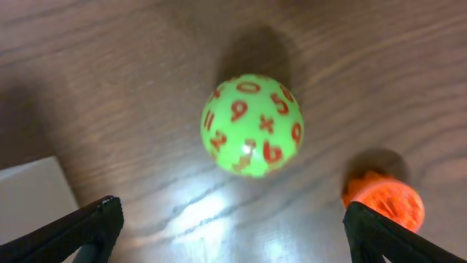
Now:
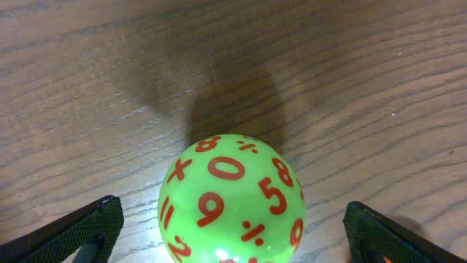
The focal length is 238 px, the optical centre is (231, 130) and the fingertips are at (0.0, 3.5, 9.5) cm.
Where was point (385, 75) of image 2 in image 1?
[366, 34]
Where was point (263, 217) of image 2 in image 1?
[273, 115]
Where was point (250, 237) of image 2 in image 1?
[265, 125]
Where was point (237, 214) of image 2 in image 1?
[256, 112]
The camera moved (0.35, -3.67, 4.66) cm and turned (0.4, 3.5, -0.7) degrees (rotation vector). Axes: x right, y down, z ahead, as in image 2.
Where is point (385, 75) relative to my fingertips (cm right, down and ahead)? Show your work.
Match in image 1: (366, 34)
Lens distortion: small
With the camera's turn undone = (366, 34) rotated by (-0.4, -3.5, 0.7) degrees = (348, 40)
Shift in x = 348 − 385 = -37 px
Pixels from centre = 348 − 231 = 117 px
Depth = (focal length × move right − pixels from centre × move ahead) / shift = (238 × 0.35 − 117 × 4.66) / (-37) = (83.3 − 545.22) / (-37) = -461.92 / (-37) = 12.5 cm
Right of the camera = (x − centre x) × depth / focal length = (385 − 231) × 12.5 / 238 = 8.1 cm
Down from the camera = (y − centre y) × depth / focal length = (75 − 130) × 12.5 / 238 = -2.9 cm
From the fingertips = (right, down, depth) − fingertips = (8.1, -2.9, 12.5) − (0.0, 3.5, 9.5) = (8.1, -6.4, 3.0) cm
Is that point where the fingertips would close? no
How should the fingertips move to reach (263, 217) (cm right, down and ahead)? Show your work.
Match in image 1: (273, 115)
Lens distortion: small
With the camera's turn undone = (273, 115) rotated by (-0.4, -3.5, 0.7) degrees = (258, 117)
Shift in y = 117 − 217 = -100 px
Pixels from centre = 117 − 130 = -13 px
Depth = (focal length × move down − pixels from centre × move ahead) / shift = (238 × (-3.67) − (-13) × 4.66) / (-100) = (-873.46 − (-60.58)) / (-100) = -812.88 / (-100) = 8.1 cm
Right of the camera = (x − centre x) × depth / focal length = (263 − 231) × 8.1 / 238 = 1.1 cm
Down from the camera = (y − centre y) × depth / focal length = (217 − 130) × 8.1 / 238 = 3.0 cm
From the fingertips = (right, down, depth) − fingertips = (1.1, 3.0, 8.1) − (0.0, 3.5, 9.5) = (1.1, -0.5, -1.4) cm
Is that point where the fingertips would close? maybe
